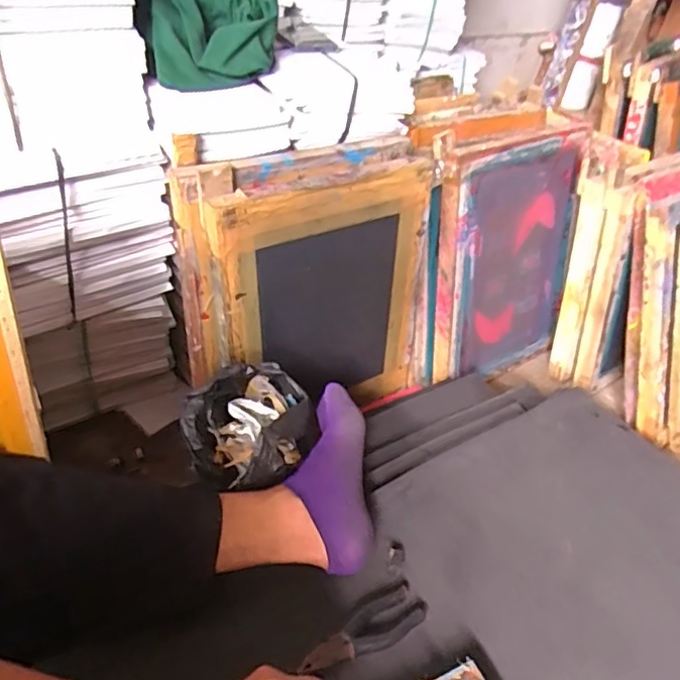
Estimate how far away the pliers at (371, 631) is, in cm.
62.5
